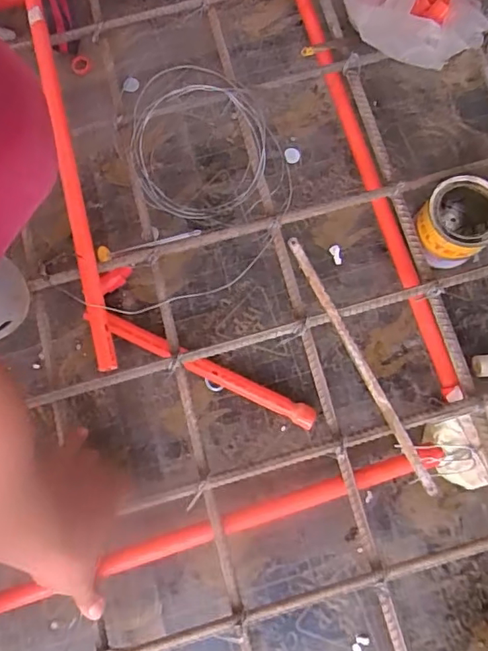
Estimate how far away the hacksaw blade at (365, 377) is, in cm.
57.0
